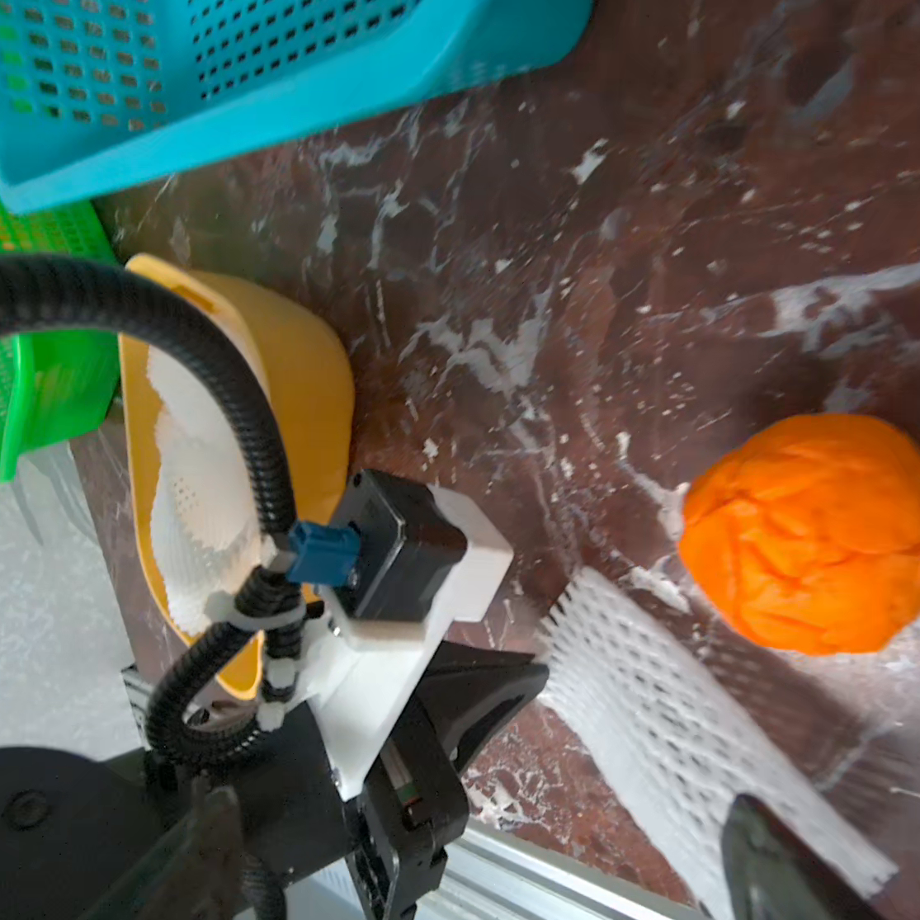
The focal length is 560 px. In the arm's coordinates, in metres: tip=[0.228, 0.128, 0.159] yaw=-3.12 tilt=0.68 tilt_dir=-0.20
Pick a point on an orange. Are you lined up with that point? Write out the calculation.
Orange: at (816, 544)
Where the gripper would land if lowered vertically: (736, 535)
Error right in the image: about 0.032 m
Error up in the image: about 0.023 m
Image right, in the arm's axes = (cos(yaw), sin(yaw)) = (cos(-3.12), sin(-3.12)) = (-1.000, -0.022)
Image up, in the arm's axes = (-sin(yaw), cos(yaw)) = (0.022, -1.000)
Move = error right * image right + error up * image up = 0.032 * (-1.000, -0.022) + 0.023 * (0.022, -1.000) = (-0.031, -0.024) m
Goal = tip + move = (0.228, 0.128) + (-0.031, -0.024) = (0.197, 0.104) m
Length of the move = sqrt((-0.031)^2 + (-0.024)^2) = 0.039 m
Lined up (within 0.02 m)? 0.039 >= 0.02, so no
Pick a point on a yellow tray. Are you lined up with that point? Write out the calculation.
Yellow tray: at (288, 342)
Where the gripper would land if lowered vertically: (736, 535)
Error right in the image: about -0.205 m
Error up in the image: about 0.059 m
Image right, in the arm's axes = (cos(yaw), sin(yaw)) = (cos(-3.12), sin(-3.12)) = (-1.000, -0.022)
Image up, in the arm's axes = (-sin(yaw), cos(yaw)) = (0.022, -1.000)
Move = error right * image right + error up * image up = -0.205 * (-1.000, -0.022) + 0.059 * (0.022, -1.000) = (0.206, -0.054) m
Goal = tip + move = (0.228, 0.128) + (0.206, -0.054) = (0.434, 0.074) m
Length of the move = sqrt(0.206^2 + (-0.054)^2) = 0.213 m
Lined up (within 0.02 m)? 0.213 >= 0.02, so no
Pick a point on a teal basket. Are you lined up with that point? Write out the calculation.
Teal basket: at (117, 91)
Where the gripper would land if lowered vertically: (736, 535)
Error right in the image: about -0.355 m
Error up in the image: about 0.186 m
Image right, in the arm's axes = (cos(yaw), sin(yaw)) = (cos(-3.12), sin(-3.12)) = (-1.000, -0.022)
Image up, in the arm's axes = (-sin(yaw), cos(yaw)) = (0.022, -1.000)
Move = error right * image right + error up * image up = -0.355 * (-1.000, -0.022) + 0.186 * (0.022, -1.000) = (0.359, -0.178) m
Goal = tip + move = (0.228, 0.128) + (0.359, -0.178) = (0.587, -0.050) m
Length of the move = sqrt(0.359^2 + (-0.178)^2) = 0.401 m
Lined up (within 0.02 m)? 0.401 >= 0.02, so no
